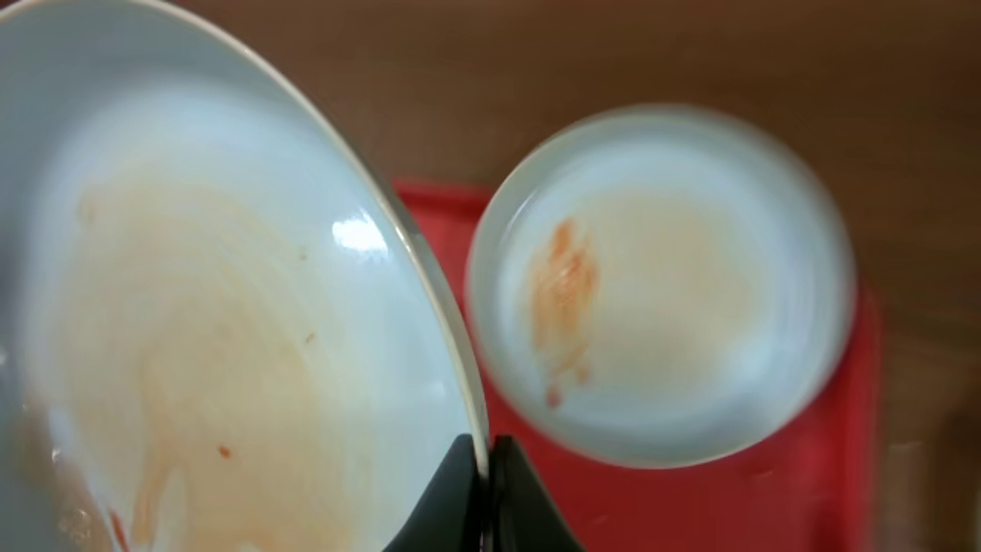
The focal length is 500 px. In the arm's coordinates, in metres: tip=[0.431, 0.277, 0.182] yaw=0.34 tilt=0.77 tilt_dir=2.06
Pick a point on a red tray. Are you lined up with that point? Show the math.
Red tray: pixel (777, 497)
Going straight down, the gripper lands at: (535, 449)
Offset right in the picture ≈ 0.120 m
Offset up in the picture ≈ -0.021 m
Picture right, in the arm's axes = (cos(yaw), sin(yaw)) = (cos(0.34), sin(0.34)) = (0.943, 0.333)
Picture up, in the arm's axes = (-sin(yaw), cos(yaw)) = (-0.333, 0.943)
Move = offset right * picture right + offset up * picture up = 0.120 * (0.943, 0.333) + (-0.021) * (-0.333, 0.943) = (0.120, 0.020) m
New position = tip + move = (0.431, 0.277) + (0.120, 0.020) = (0.551, 0.297) m
Distance to move = sqrt(0.120^2 + 0.020^2) = 0.122 m
Lined up (within 0.02 m)? 0.122 >= 0.02, so no
